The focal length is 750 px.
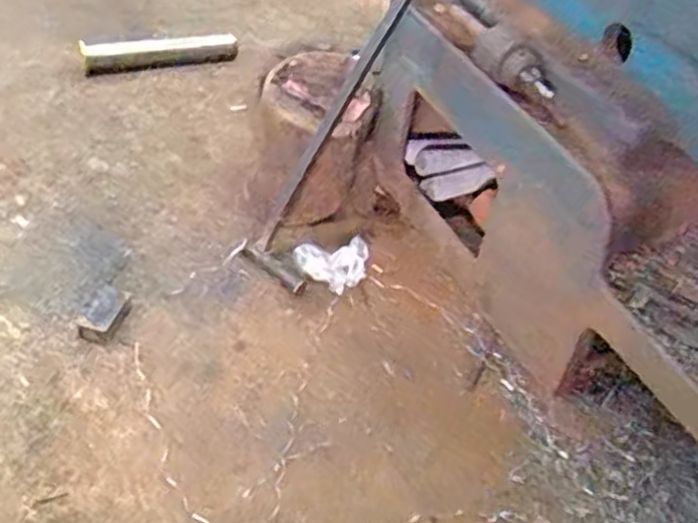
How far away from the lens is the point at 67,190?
153.9cm

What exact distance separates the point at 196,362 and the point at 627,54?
867 millimetres

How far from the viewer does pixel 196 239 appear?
4.767 ft

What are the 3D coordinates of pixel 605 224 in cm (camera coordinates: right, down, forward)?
(39.6, -5.7, 117.3)

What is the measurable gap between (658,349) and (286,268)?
2.184 ft

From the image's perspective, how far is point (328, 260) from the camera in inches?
55.91

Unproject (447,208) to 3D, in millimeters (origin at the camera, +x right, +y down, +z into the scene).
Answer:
(199, -106, 1519)

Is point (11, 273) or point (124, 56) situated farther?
point (124, 56)

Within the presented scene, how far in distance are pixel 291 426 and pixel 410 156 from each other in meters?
0.63

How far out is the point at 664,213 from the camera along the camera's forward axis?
117.0 cm

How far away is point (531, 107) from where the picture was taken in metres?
1.25

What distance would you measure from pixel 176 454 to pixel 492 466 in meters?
0.49

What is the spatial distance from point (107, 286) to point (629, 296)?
0.89 m

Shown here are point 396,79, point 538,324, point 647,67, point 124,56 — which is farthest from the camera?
point 124,56

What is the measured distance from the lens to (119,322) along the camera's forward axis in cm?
130.2

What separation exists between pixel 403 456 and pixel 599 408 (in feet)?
1.08

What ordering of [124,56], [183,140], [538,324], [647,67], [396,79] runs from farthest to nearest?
[124,56] → [183,140] → [396,79] → [538,324] → [647,67]

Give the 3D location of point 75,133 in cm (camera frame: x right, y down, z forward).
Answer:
(-62.5, -29.2, 170.6)

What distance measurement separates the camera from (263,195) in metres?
1.49

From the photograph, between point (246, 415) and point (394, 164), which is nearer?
point (246, 415)

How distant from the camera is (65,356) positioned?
1.24 metres

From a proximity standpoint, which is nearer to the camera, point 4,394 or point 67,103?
point 4,394

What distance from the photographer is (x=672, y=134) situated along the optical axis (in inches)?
45.32
